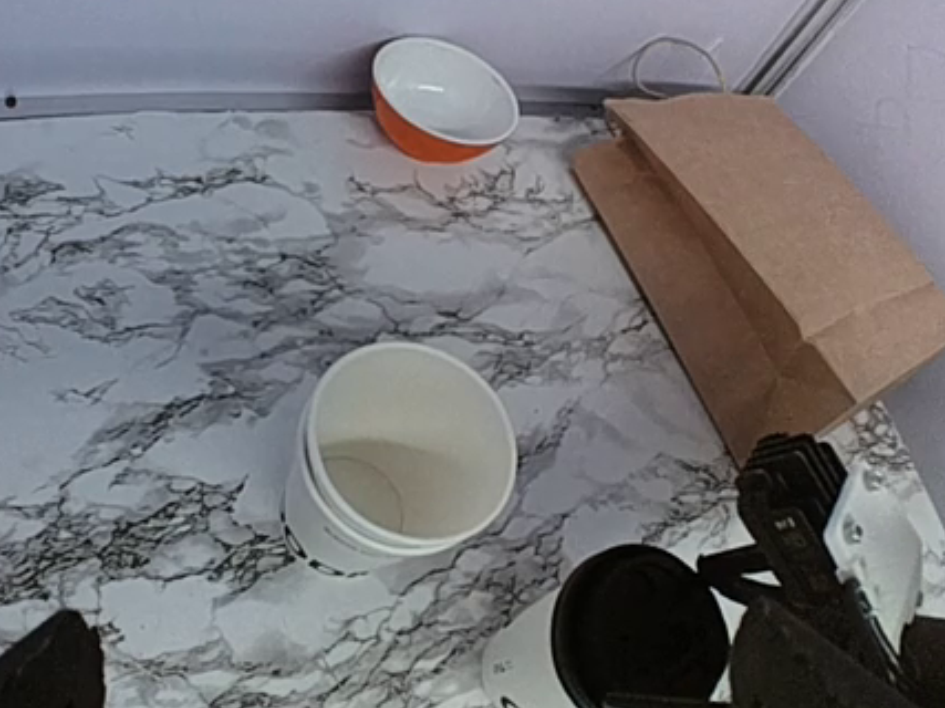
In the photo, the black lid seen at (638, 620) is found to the right of the gripper.
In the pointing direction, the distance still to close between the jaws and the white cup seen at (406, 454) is 235 mm.
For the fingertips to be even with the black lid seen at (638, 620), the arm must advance 137 mm.
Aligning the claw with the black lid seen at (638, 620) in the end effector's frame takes 98 mm right and 170 mm down.
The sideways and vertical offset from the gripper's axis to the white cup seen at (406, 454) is 2 mm left and 152 mm down.
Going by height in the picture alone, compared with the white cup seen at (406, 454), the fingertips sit lower.
